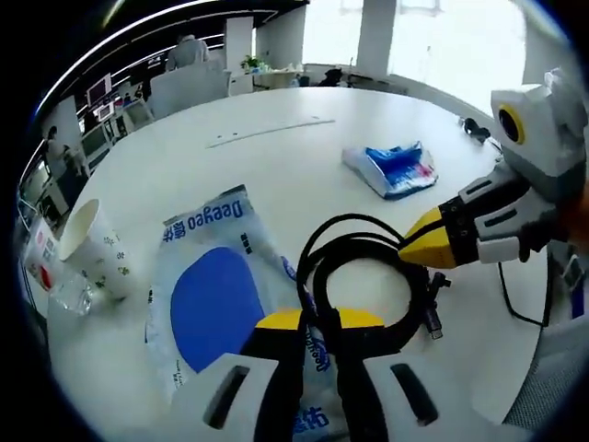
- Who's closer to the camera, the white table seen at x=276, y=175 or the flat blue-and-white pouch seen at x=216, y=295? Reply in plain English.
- Between the white table seen at x=276, y=175 and the flat blue-and-white pouch seen at x=216, y=295, the lens is nearest to the flat blue-and-white pouch.
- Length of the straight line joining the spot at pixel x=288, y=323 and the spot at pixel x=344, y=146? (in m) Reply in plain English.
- The estimated distance from the spot at pixel x=344, y=146 to the spot at pixel x=288, y=323 is 0.298 m.
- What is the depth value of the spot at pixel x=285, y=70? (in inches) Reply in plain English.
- From the lens, the spot at pixel x=285, y=70 is about 96.1 in away.
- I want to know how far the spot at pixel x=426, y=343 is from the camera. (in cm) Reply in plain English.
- In camera coordinates, the spot at pixel x=426, y=343 has a depth of 11.2 cm.
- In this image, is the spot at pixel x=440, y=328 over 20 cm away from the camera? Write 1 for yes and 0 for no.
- 0
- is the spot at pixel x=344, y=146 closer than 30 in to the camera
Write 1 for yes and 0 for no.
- 1
